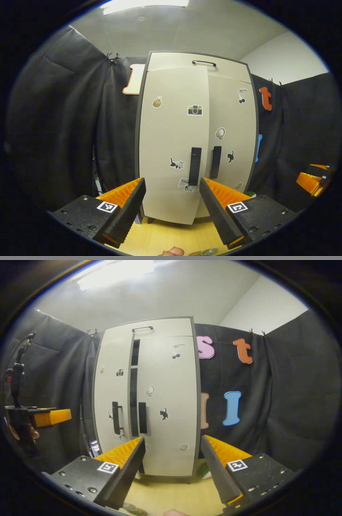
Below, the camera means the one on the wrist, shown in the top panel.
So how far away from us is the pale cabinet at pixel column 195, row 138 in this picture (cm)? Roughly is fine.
38 cm.
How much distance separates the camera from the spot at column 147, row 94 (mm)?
409 mm from the camera.
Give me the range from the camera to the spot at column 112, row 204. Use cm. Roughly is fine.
It's 6 cm away.
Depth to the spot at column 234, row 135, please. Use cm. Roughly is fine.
The depth is 39 cm.
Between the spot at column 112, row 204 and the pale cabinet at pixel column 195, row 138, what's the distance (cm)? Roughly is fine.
roughly 34 cm
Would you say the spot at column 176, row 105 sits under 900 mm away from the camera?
yes
